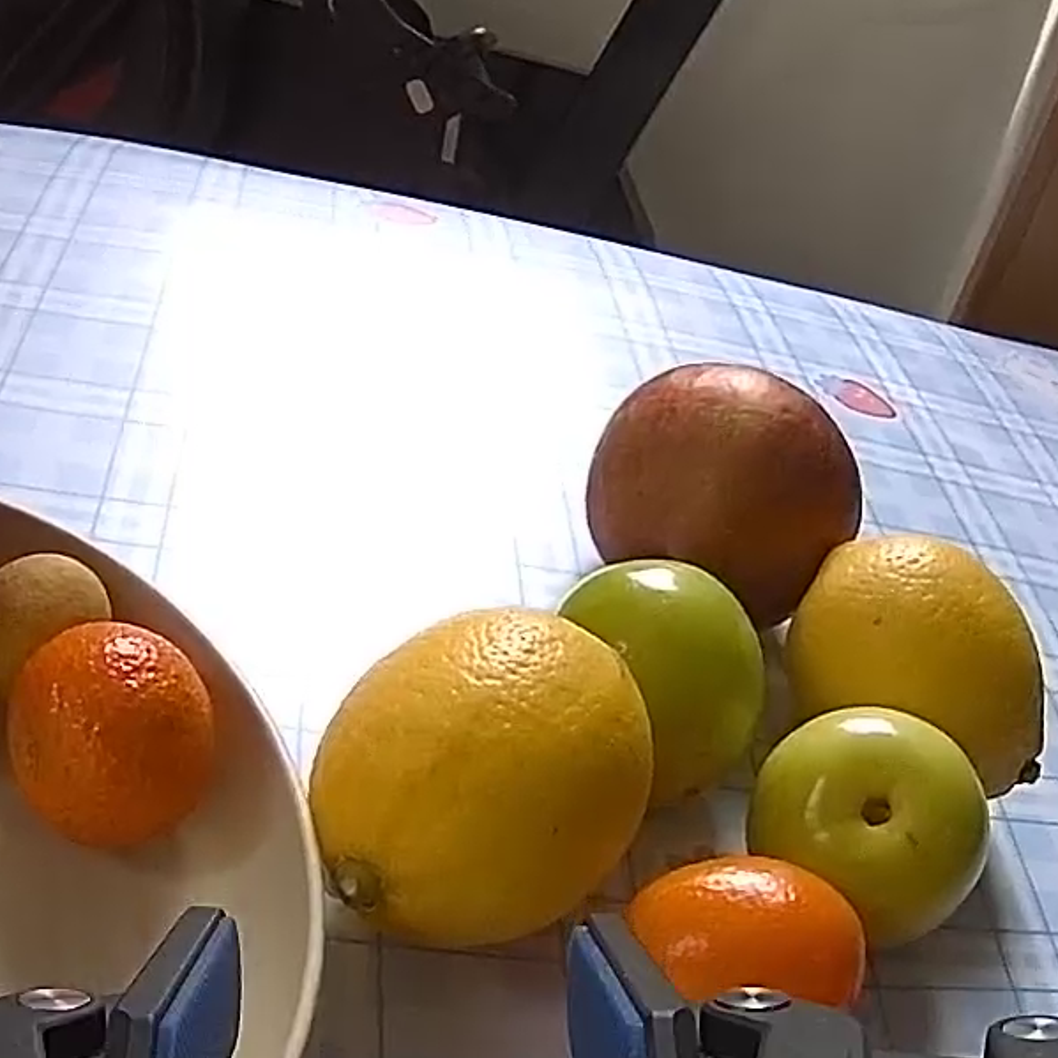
Input: If the goal is to get the reddish round fruit at pixel <719, 472> farther from the photo's vertical midline, should I tap its left or right side?
Output: left
Input: If the image were wrongly displayed as its mirror image, which way would one look from the reddish round fruit at pixel <719, 472> to find the lemon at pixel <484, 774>, right or left?
Output: right
Input: A scanner reads this picture one horizontal line at a time, beginning with the top line. Which of the reddish round fruit at pixel <719, 472> or the lemon does it reach first?
Output: the reddish round fruit
